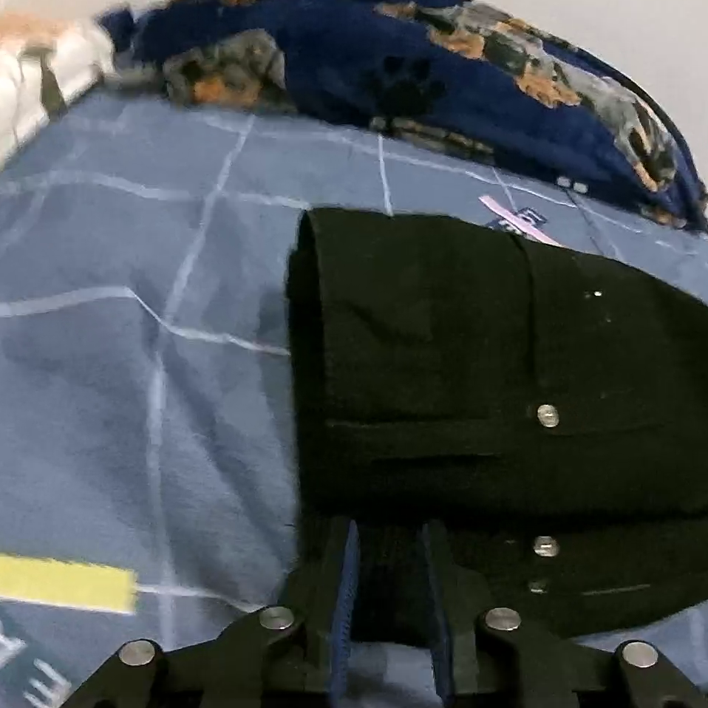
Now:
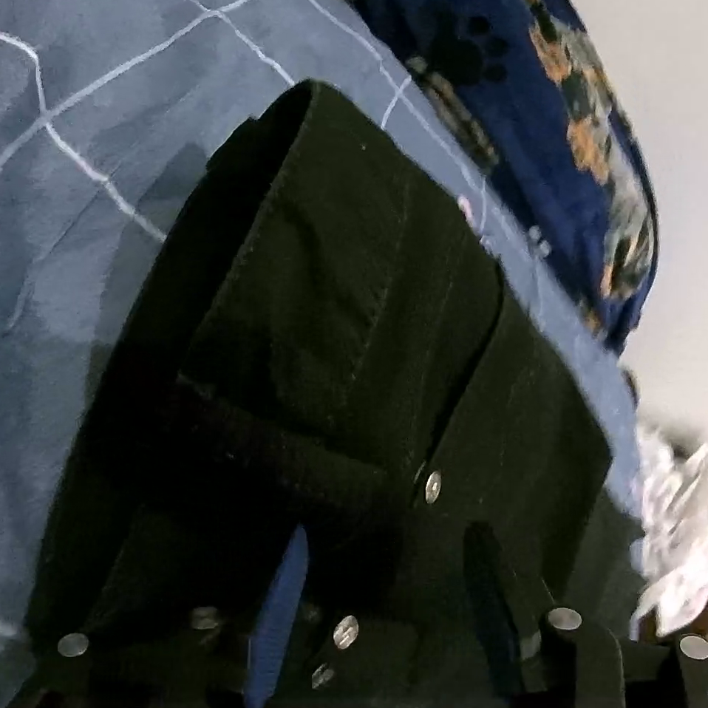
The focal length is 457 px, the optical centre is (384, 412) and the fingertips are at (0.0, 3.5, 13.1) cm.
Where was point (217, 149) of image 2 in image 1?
[286, 283]
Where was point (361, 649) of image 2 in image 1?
[573, 553]
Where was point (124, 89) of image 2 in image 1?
[200, 281]
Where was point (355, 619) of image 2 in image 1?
[548, 537]
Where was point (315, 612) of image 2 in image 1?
[511, 539]
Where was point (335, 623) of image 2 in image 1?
[531, 543]
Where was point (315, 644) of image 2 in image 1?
[527, 559]
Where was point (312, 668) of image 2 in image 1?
[526, 582]
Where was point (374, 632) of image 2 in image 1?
[574, 540]
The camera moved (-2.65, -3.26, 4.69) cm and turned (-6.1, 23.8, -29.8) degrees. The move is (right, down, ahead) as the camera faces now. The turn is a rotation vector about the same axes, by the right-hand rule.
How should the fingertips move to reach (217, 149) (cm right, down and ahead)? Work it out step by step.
Match in image 1: (286, 283)
Lens distortion: too large to triangulate
Depth by eye ≈ 13.1 cm
Right of the camera ≈ -5.8 cm
Down from the camera ≈ -9.1 cm
Offset = (right, down, depth) - fingertips = (-5.8, -9.1, 13.1) - (0.0, 3.5, 13.1) = (-5.8, -12.6, 0.0) cm
If I closed now, would that point be between the fingertips? no
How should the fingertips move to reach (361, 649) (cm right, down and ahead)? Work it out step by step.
Match in image 1: (573, 553)
Lens distortion: large, but it mostly cancels out here
Without the rotation = (573, 553) rotated by (6.1, -23.8, 29.8) degrees = (305, 520)
Shift in y = 520 - 649 = -129 px
Pixels from centre = 520 - 412 = 108 px
Depth = (focal length × move down - pixels from centre × move ahead) / shift = (457 × (-3.26) - 108 × 4.69) / (-129) = (-1489.82 - 506.52) / (-129) = -1996.34 / (-129) = 15.5 cm
Right of the camera ≈ -0.9 cm
Down from the camera ≈ 8.9 cm
Offset = (right, down, depth) - fingertips = (-0.9, 8.9, 15.5) - (0.0, 3.5, 13.1) = (-0.9, 5.4, 2.4) cm
If I closed now, would that point be between the fingertips? no
